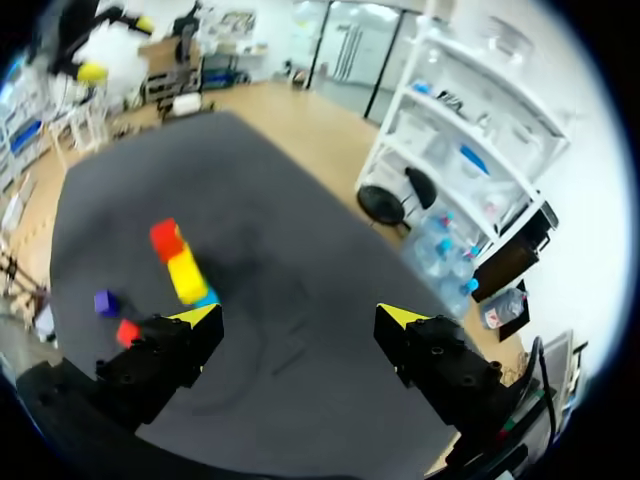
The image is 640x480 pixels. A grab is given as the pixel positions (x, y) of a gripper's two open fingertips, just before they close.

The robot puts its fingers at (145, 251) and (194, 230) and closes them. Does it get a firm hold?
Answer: Yes

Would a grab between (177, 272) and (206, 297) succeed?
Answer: No

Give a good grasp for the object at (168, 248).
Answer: [[172, 292], [209, 276]]

